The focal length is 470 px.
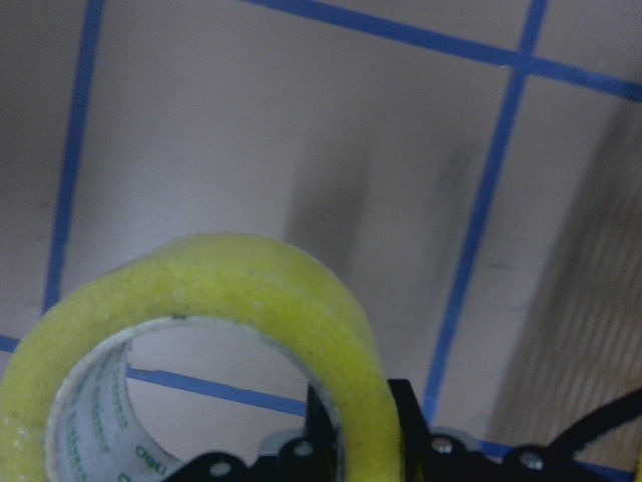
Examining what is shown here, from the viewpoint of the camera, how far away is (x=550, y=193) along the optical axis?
28.2 cm

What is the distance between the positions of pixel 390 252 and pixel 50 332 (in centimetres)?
20.4

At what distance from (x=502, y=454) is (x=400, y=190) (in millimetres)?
188

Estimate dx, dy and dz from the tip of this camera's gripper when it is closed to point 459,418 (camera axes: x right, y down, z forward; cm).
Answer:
(7.8, 5.7, 14.3)

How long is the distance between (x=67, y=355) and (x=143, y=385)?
201 millimetres

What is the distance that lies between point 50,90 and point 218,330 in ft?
0.569

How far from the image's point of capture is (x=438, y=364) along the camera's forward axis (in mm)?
298

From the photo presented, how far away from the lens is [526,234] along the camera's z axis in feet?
0.937

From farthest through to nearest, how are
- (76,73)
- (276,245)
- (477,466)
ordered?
(76,73) > (276,245) > (477,466)

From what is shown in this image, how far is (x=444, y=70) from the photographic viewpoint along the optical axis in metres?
0.271

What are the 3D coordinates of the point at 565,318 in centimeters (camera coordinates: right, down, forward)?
(15.4, 4.8, 29.4)

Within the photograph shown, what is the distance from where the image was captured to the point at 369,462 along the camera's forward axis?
0.398ft

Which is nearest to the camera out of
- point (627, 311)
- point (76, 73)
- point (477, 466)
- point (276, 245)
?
point (477, 466)

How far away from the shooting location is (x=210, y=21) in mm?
266

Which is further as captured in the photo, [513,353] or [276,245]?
[513,353]

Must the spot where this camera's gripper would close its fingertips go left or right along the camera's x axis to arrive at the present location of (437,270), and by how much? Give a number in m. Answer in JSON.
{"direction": "right", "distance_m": 0.060}

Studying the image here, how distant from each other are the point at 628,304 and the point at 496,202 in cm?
10.9

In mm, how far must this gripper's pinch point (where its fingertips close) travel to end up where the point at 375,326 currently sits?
136

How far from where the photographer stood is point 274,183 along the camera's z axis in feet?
0.920

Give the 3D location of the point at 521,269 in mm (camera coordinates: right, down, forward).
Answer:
(124, 17, 289)

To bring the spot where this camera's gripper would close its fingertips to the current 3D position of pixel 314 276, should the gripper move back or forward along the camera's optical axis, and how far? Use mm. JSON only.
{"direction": "back", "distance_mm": 29}

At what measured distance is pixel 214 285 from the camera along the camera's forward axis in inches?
4.43

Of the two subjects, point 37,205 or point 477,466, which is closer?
point 477,466

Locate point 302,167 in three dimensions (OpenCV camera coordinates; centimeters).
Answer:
(-1.2, -4.5, 27.9)

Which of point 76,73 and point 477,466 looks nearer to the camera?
point 477,466

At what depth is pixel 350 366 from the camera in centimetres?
11.7

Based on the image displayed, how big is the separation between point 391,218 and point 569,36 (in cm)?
14.5
